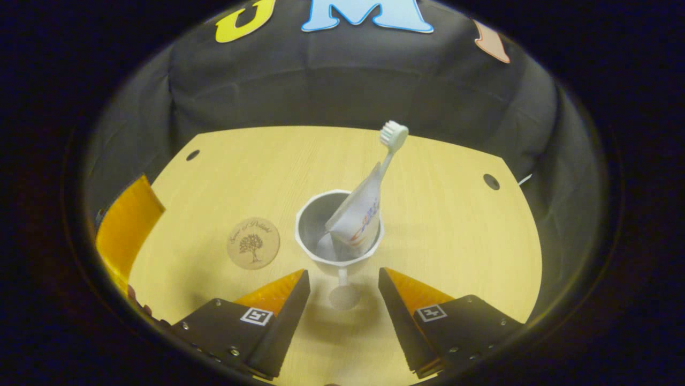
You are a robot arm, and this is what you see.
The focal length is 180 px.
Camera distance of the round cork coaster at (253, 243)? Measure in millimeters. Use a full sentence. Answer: From where the picture was taken, the round cork coaster at (253, 243) is about 227 mm away.
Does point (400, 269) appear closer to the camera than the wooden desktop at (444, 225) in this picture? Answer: Yes
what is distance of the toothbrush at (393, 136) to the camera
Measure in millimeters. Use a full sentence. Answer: Seen from the camera, the toothbrush at (393, 136) lies at a depth of 105 mm.
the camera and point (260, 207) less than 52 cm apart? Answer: Yes
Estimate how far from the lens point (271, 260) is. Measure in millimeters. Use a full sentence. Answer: The estimated depth of point (271, 260) from the camera is 214 mm.
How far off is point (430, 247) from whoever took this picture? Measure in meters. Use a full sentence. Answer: Relative to the camera, point (430, 247) sits at a depth of 0.227 m.
